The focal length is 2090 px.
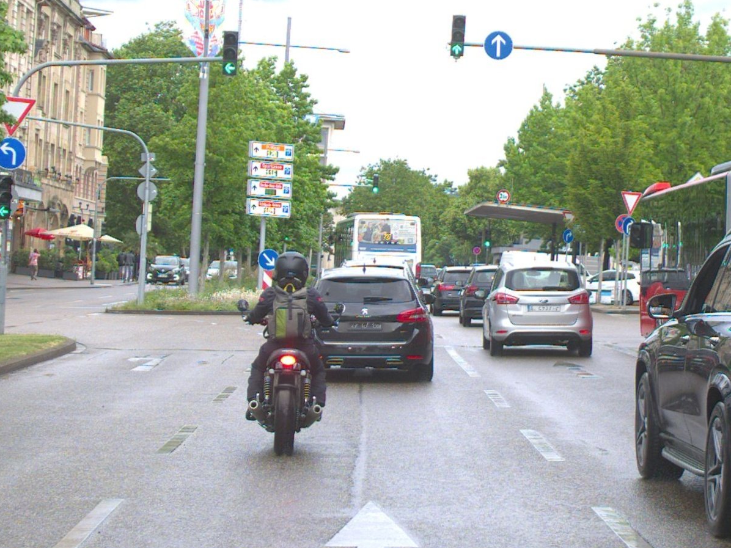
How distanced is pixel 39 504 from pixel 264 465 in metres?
2.96

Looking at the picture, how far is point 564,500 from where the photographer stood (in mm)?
13861

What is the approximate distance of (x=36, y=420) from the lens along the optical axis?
19.6 m

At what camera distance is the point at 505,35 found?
41448 mm

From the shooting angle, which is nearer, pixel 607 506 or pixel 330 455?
pixel 607 506

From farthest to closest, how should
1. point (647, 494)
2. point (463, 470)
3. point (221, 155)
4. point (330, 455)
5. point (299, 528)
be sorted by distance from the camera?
point (221, 155) → point (330, 455) → point (463, 470) → point (647, 494) → point (299, 528)

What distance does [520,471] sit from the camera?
15.4 meters

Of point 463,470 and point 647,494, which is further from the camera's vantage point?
point 463,470

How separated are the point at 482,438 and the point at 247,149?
1848 inches

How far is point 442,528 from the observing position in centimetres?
1229

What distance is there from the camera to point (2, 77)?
1293 inches

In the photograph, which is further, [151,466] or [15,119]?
[15,119]

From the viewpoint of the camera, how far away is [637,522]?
1268 cm

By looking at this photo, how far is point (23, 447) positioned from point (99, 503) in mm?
3704

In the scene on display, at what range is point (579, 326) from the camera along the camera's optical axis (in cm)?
3381

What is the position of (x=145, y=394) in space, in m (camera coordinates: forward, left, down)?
(23.69, 2.49, 1.36)

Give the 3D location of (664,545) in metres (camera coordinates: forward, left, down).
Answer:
(11.61, -1.66, 1.50)

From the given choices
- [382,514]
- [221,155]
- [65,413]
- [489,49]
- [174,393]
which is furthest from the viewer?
[221,155]

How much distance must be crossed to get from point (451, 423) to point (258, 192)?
45087 mm

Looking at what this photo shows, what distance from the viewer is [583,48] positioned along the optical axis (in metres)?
41.8

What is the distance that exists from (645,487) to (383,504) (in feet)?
7.40

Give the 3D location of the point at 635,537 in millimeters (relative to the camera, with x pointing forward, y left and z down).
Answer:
(11942, -1542, 1493)

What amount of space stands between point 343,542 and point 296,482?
3.53 m
